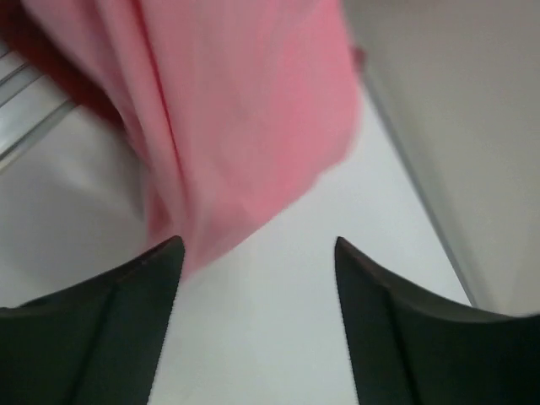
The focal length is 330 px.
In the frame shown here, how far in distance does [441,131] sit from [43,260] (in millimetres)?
423

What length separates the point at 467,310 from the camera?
7.3cm

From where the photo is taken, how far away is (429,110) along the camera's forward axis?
390 mm

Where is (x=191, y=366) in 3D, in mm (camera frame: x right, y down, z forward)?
(-67, 137, 280)

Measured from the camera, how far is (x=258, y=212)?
0.236m

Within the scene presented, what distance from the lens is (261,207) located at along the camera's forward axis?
23.7 cm

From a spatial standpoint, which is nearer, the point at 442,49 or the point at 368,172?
the point at 442,49

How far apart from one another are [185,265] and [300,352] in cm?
19.3

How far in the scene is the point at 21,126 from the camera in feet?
0.647

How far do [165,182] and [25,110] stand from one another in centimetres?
9.3

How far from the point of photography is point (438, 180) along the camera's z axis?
47.4 centimetres

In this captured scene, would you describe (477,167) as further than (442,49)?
Yes

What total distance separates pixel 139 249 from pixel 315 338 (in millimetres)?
228

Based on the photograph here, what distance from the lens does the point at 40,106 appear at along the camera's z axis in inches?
7.96

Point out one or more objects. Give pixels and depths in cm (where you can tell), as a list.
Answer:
- pink shirt (245, 110)
- red shirt (69, 71): 20.7 cm

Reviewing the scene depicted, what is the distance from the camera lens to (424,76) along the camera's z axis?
1.174ft

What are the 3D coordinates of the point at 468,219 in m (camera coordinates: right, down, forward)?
(0.303, 0.022, 0.501)

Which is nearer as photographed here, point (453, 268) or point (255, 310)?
point (255, 310)
